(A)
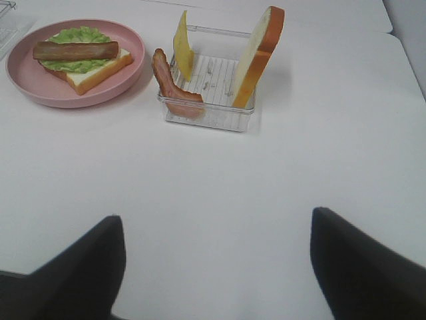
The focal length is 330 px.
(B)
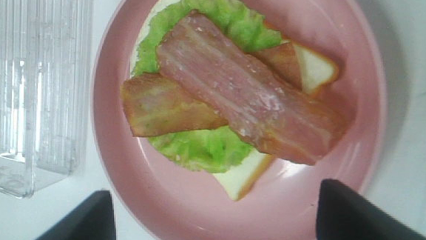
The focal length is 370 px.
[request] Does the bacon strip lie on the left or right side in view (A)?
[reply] left
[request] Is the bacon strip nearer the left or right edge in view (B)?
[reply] right
